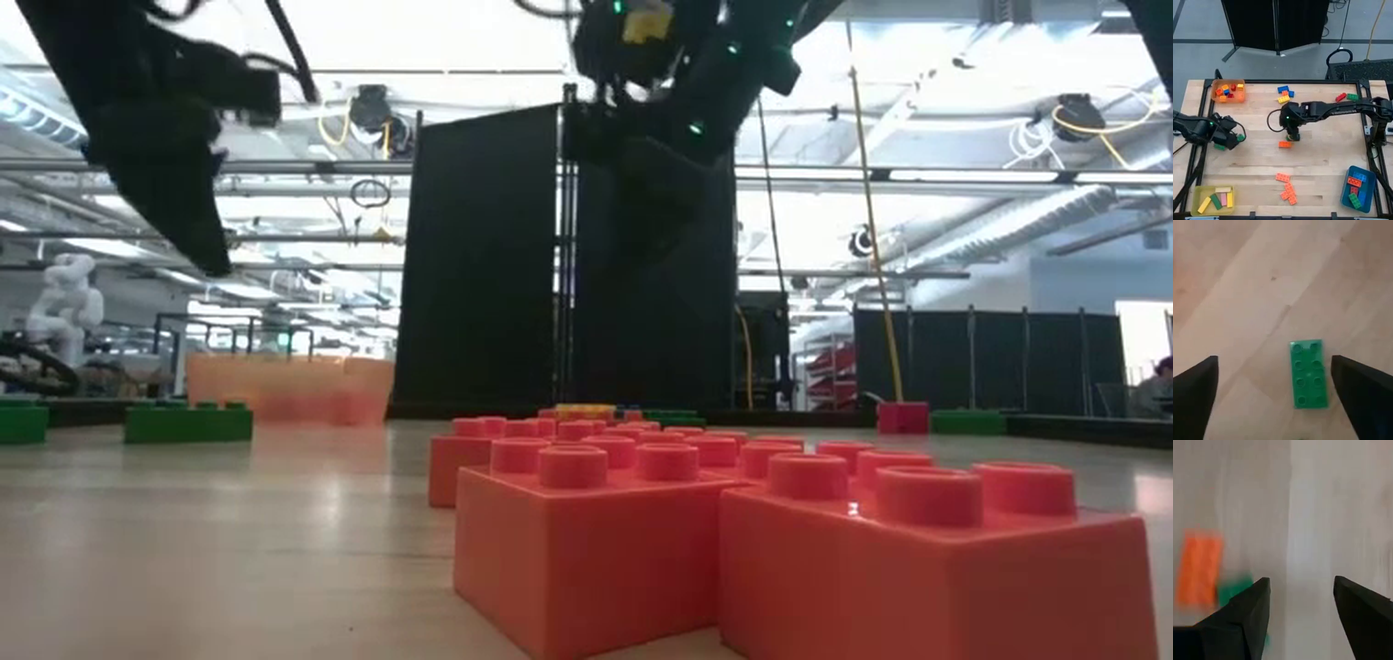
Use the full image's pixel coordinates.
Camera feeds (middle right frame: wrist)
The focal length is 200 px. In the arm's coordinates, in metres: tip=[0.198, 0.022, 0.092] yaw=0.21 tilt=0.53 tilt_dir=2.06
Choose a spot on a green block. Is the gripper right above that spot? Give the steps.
Green block: pixel (1308, 373)
Where the gripper would land: (1279, 364)
Gap right in the picture ≈ 0.027 m
Gap up in the picture ≈ -0.008 m
Picture right, in the arm's axes = (cos(yaw), sin(yaw)) = (cos(0.21), sin(0.21)) = (0.978, 0.208)
Picture up, in the arm's axes = (-sin(yaw), cos(yaw)) = (-0.208, 0.978)
Move = gap right × picture right + gap up × picture up = 0.027 × (0.978, 0.208) + (-0.008) × (-0.208, 0.978) = (0.028, -0.002) m
New position = tip + move = (0.198, 0.022) + (0.028, -0.002) = (0.226, 0.020) m
Distance to move = √(0.028² + (-0.002)²) = 0.028 m
Lined up (within 0.02 m)? 0.028 ≥ 0.02, so no
